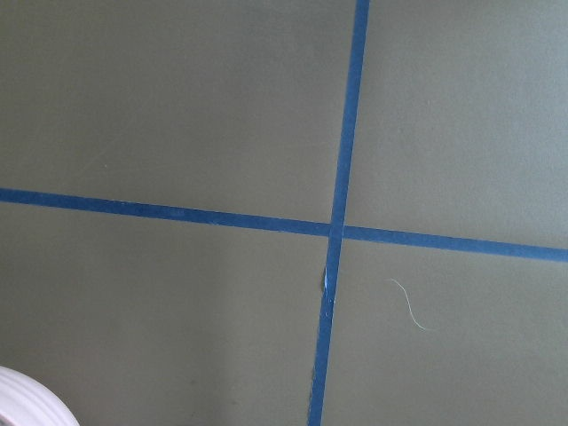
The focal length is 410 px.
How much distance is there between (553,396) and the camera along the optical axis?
1.065 feet

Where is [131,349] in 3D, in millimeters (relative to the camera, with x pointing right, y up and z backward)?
(-115, -104, -309)

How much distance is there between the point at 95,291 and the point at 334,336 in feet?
0.602

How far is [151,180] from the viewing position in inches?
12.10

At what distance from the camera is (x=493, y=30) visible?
0.317 metres

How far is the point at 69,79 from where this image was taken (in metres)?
0.303

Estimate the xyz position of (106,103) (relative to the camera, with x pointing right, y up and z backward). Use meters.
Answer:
(-0.133, 0.080, -0.305)

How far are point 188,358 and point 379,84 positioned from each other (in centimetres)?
25.4

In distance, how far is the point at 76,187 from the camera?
0.305m

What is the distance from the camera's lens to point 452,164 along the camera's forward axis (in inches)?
12.50

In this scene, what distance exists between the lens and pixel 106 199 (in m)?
0.306

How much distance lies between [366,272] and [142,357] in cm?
18.1

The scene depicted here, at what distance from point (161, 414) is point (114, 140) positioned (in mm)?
209

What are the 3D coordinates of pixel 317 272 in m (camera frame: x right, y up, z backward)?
(0.025, -0.047, -0.314)

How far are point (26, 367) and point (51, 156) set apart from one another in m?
0.159

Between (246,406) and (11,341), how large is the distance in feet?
0.597

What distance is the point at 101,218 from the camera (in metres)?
0.306

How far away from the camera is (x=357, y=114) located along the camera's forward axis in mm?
313
